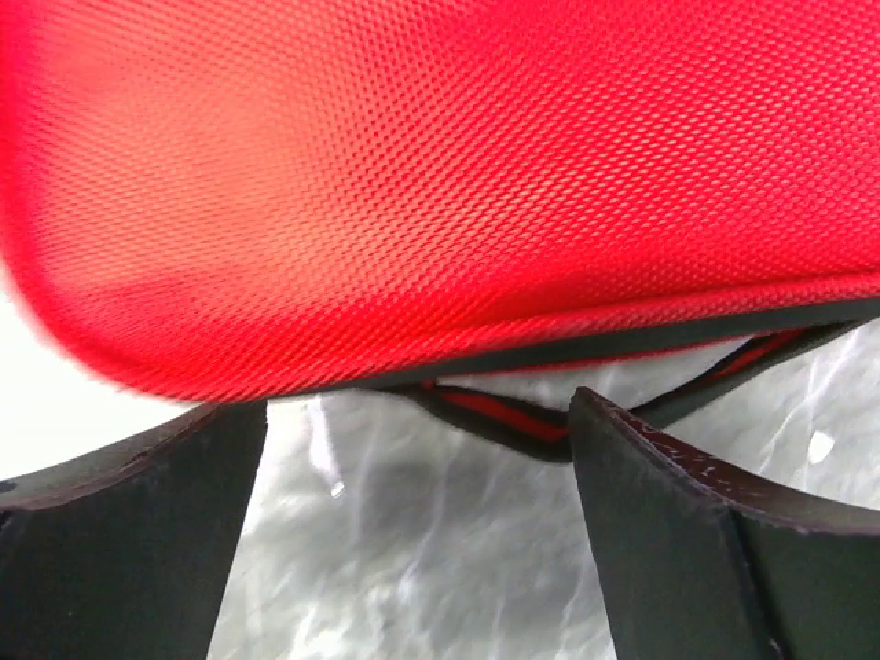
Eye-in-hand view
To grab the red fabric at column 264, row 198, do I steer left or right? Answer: Left.
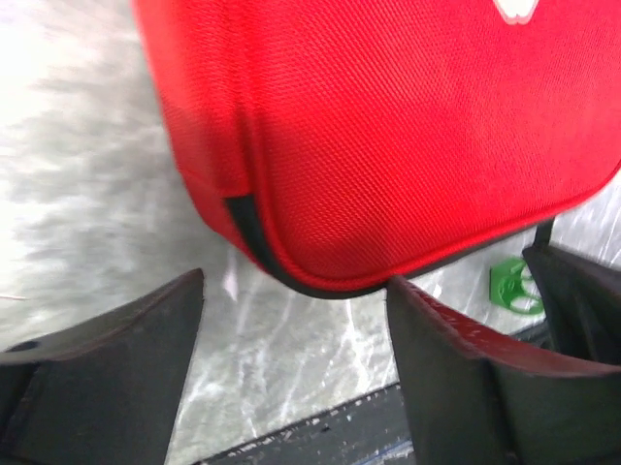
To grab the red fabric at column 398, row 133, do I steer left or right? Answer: Right.
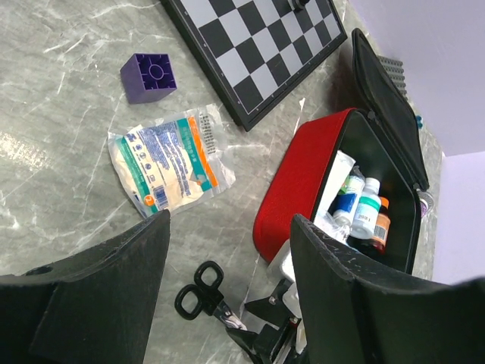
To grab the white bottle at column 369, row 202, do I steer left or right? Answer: Right.
